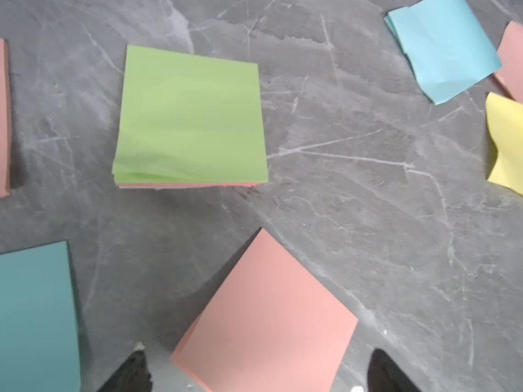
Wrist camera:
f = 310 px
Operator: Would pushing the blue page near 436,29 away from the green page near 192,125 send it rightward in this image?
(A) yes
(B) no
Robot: A
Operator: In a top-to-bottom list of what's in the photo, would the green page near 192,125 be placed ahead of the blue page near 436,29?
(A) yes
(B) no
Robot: B
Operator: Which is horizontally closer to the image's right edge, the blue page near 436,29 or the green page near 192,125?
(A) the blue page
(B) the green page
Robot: A
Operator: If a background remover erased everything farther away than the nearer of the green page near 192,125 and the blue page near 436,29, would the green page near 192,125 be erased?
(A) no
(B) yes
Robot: A
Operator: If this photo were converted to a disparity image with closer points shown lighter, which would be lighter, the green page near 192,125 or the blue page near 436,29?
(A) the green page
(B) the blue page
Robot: A
